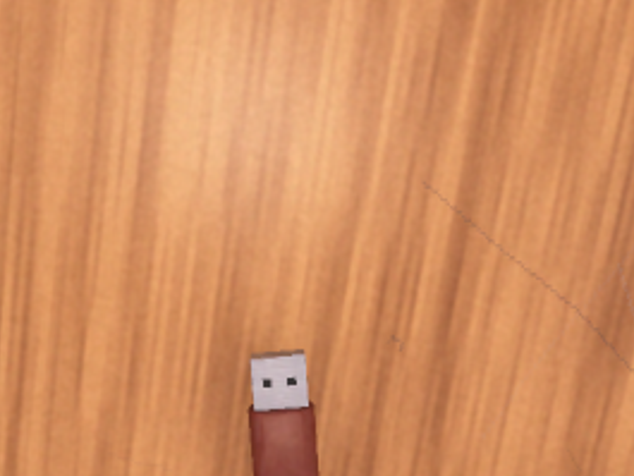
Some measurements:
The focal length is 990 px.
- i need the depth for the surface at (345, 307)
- 0.217 meters
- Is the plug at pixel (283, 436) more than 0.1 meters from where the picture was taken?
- Yes
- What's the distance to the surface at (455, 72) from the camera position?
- 0.209 meters
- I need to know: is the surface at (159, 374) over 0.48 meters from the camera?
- No
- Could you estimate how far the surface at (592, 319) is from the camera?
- 0.222 meters
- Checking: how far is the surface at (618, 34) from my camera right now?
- 0.210 meters
